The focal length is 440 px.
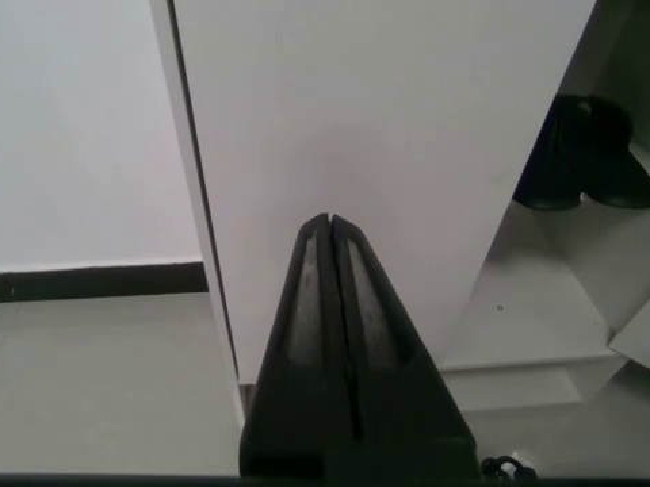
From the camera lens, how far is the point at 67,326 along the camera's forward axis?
0.64 meters

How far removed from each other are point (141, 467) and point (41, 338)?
0.863 ft

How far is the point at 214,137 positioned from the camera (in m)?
0.25

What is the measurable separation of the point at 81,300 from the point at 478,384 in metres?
0.60

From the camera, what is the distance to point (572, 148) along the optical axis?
1.487ft

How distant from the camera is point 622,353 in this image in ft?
1.70

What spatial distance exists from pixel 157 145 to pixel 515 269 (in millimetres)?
488

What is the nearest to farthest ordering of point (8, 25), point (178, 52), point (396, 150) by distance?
point (178, 52) → point (396, 150) → point (8, 25)

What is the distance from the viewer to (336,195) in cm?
29.3

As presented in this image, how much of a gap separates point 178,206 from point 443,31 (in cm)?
44.8

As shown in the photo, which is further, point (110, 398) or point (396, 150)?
point (110, 398)

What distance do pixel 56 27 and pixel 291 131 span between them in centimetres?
33.4

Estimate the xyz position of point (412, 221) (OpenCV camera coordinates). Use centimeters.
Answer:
(6.2, -1.6, 32.2)

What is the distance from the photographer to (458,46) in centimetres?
23.8

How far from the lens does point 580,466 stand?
0.56m

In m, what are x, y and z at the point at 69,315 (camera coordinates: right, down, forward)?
(-0.395, 0.112, 0.654)

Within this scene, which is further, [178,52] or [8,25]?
[8,25]

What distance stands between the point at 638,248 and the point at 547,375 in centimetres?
21.6

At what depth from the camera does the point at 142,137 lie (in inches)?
20.19

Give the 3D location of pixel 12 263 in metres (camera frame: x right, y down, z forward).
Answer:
(-0.464, 0.029, 0.622)

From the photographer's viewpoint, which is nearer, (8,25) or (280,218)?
(280,218)

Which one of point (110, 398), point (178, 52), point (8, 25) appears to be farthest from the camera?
point (110, 398)

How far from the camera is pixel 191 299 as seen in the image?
68.9 centimetres
